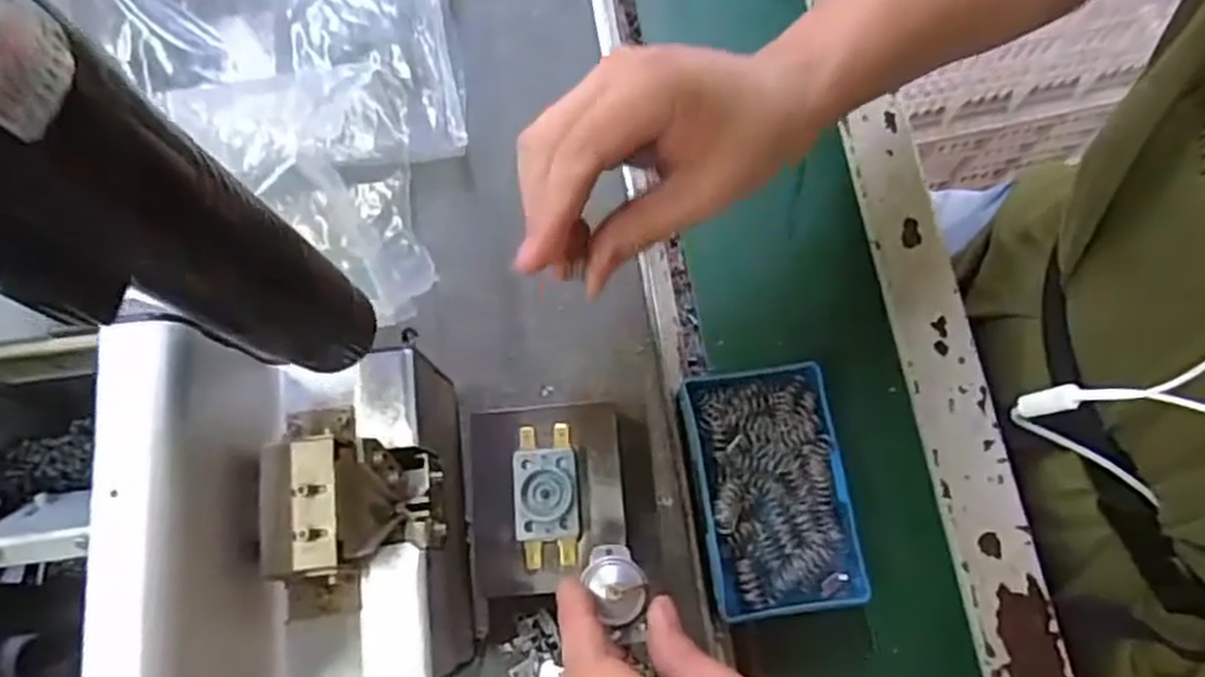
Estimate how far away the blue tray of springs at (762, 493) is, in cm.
38.5
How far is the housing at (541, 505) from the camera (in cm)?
34.3
